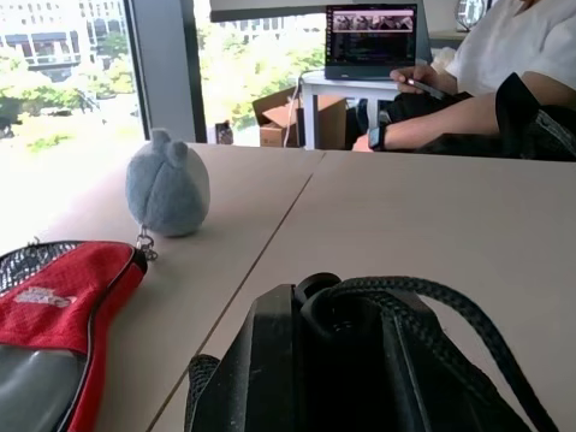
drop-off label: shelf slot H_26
- which one is more distant the person at pixel (556, 52) or the grey fuzzy ball at pixel (167, 188)
= person
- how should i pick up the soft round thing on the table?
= gentle squeeze around its middle
- In the real world, how wide is the grey fuzzy ball at pixel (167, 188) (centimeters)? Number only.
= 7.0
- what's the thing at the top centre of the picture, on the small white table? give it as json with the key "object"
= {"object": "open laptop"}
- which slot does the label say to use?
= the label says slot H_26.
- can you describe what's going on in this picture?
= it's a view across a light-coloured table with a plush toy and a zippered pouch on the left, and a black gripper with a cord in the foreground. behind the table someone is sitting near an open laptop, with a cardboard box on the floor. big windows let in bright light and show trees and buildings outside.
